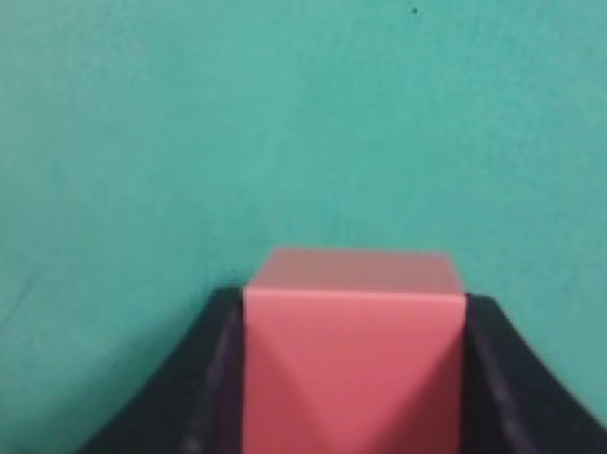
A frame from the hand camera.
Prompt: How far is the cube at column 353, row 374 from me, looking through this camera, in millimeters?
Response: 112

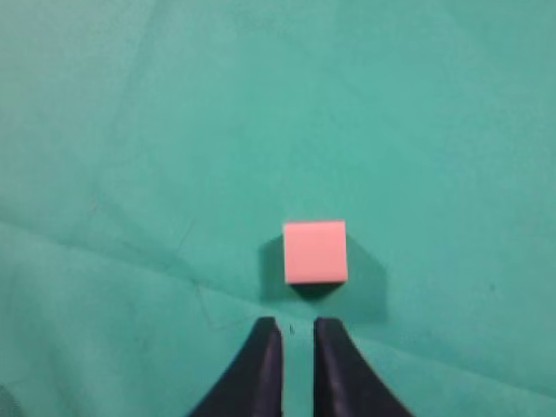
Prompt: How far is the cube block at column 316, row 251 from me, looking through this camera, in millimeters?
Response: 260

